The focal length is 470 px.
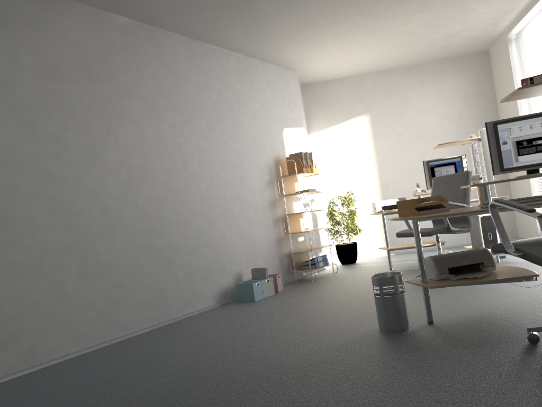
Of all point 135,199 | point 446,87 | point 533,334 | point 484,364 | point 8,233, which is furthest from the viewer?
point 446,87

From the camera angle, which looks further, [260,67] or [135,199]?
[260,67]

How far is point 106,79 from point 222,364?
281cm

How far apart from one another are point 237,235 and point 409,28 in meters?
3.39

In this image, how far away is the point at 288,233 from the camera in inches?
242

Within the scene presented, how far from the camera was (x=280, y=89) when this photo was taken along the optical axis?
6664 millimetres

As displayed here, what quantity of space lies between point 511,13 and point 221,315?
514 cm

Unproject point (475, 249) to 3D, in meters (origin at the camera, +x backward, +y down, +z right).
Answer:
(-3.33, 0.33, 1.45)

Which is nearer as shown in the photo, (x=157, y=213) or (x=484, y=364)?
(x=484, y=364)

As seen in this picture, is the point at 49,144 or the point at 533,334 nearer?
the point at 533,334

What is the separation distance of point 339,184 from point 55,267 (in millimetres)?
5007

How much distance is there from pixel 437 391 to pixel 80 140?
3345 mm

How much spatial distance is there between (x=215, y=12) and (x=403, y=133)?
3998 millimetres

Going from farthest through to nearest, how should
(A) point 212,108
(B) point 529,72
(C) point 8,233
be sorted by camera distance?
(B) point 529,72 > (A) point 212,108 > (C) point 8,233

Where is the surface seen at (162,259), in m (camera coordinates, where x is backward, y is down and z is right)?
(-4.54, 0.55, -1.05)

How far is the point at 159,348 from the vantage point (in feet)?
11.6

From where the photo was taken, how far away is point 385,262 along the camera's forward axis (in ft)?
22.1

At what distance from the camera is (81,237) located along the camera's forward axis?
12.8 feet

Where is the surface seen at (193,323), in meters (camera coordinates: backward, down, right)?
(-4.32, 1.10, -0.71)

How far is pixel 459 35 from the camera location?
648 cm

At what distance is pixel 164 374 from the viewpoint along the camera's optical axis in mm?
2869

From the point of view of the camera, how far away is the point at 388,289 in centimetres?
309

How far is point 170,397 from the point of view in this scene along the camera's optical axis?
2.47 metres
